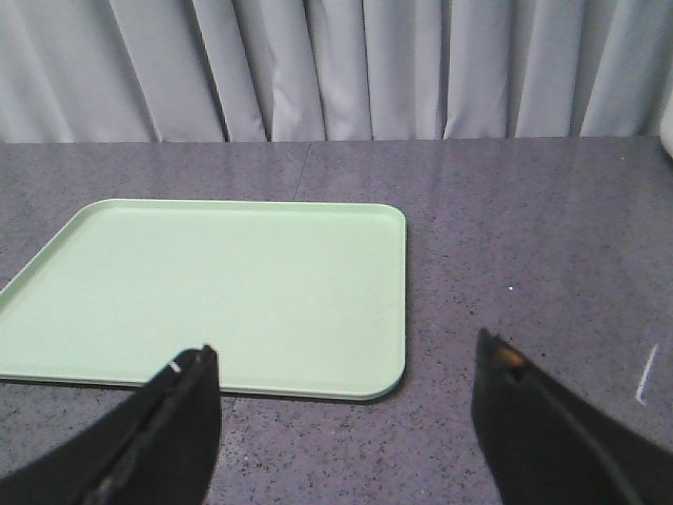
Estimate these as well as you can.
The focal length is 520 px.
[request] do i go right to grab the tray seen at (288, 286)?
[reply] No
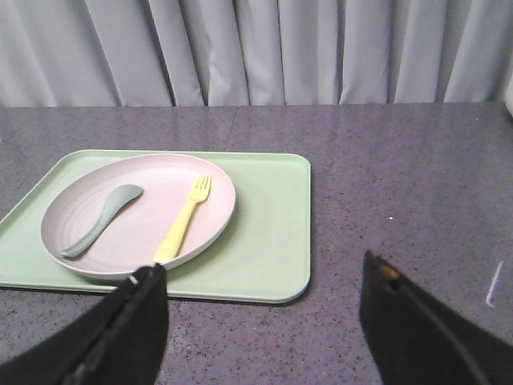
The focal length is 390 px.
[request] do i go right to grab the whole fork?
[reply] No
